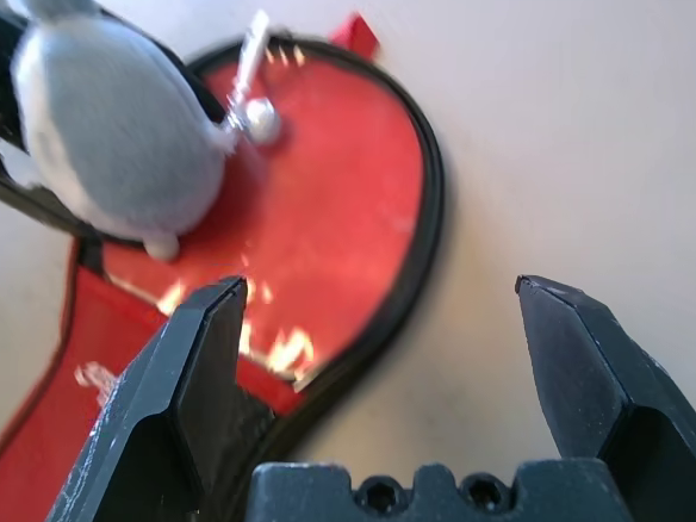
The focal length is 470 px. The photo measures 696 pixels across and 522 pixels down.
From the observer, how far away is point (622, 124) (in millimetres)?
225

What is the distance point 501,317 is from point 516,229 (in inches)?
1.67

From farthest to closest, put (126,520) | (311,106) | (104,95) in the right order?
1. (311,106)
2. (104,95)
3. (126,520)

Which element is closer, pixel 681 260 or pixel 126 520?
pixel 126 520

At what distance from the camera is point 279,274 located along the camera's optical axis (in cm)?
21.8

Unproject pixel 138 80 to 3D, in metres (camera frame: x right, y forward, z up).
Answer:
(-0.079, 0.177, 0.069)

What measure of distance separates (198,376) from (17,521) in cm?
18.9

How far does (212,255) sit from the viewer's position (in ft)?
0.737

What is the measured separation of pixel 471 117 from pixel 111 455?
219 mm

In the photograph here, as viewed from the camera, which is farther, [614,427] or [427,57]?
[427,57]

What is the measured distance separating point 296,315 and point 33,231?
0.156 metres

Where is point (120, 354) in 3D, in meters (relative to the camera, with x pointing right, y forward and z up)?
(-0.104, 0.212, -0.043)

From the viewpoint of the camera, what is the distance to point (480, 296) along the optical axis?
0.214 m

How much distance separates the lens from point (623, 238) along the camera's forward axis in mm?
213

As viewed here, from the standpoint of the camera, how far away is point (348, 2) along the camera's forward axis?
0.261 metres

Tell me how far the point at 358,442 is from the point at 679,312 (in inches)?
5.94

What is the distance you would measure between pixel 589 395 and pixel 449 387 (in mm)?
125

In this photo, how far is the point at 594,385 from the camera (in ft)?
0.273

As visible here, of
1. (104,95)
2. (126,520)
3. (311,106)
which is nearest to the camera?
(126,520)

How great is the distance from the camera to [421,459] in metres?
0.201

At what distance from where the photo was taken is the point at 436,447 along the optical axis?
7.92 inches

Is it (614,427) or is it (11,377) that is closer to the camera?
(614,427)

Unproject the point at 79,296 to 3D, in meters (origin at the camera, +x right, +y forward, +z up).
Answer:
(-0.130, 0.224, -0.017)
